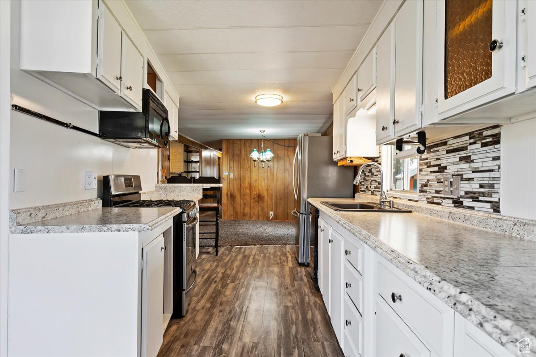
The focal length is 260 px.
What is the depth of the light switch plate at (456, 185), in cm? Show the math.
Endpoints: (456, 175), (456, 197)
Actual size ≈ 12.5 cm
Size in the image = 197 − 175 = 22 px
Depth = focal length × actual size ÷ size in the image = 260 × 12.5 ÷ 22 = 147.7 cm
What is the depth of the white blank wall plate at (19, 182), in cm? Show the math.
Endpoints: (19, 168), (18, 192)
Actual size ≈ 11.6 cm
Size in the image = √((19 − 18)² + (192 − 168)²) = 24 px
Depth = focal length × actual size ÷ size in the image = 260 × 11.6 ÷ 24 = 125.7 cm
